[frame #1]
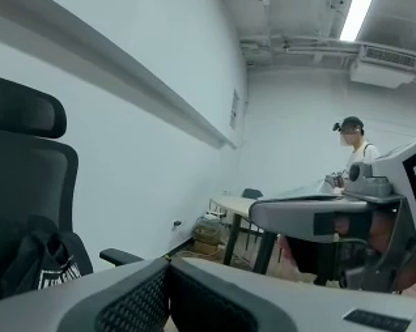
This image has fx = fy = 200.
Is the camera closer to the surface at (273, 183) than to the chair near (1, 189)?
No.
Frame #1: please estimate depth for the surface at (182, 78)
126.7 centimeters.
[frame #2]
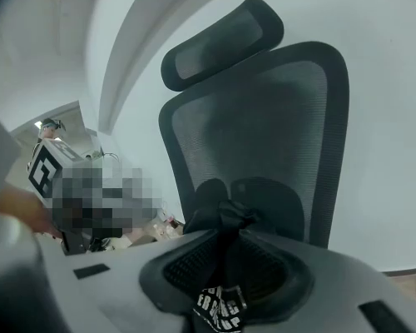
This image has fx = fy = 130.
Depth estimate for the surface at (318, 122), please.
16.9 centimeters.
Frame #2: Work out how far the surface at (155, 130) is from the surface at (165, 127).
31.5 centimeters.
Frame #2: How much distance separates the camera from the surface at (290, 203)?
21.8 centimeters.
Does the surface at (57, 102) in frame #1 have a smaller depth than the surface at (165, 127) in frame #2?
No.
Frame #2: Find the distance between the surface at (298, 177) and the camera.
21.3 centimeters.
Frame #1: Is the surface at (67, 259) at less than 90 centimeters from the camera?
Yes.
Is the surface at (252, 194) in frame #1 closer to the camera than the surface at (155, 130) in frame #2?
No.
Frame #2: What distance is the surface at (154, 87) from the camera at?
55.6 centimeters.
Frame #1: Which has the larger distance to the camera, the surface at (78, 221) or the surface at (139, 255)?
The surface at (139, 255).
